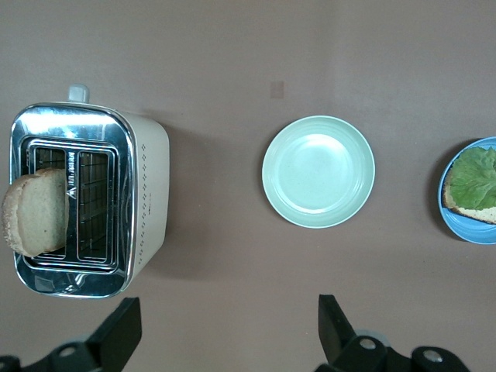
To bring the slice at (35, 205) to the middle of the view, should the viewport pan right or left? left
If something is placed just left of the toaster at (111, 151) in the picture, is it on the side of the toaster at (111, 151) that faces the slice at (35, 205)? yes
To get farther from the toaster at (111, 151), which way should the gripper slide sideways in the camera's view, left or right? right
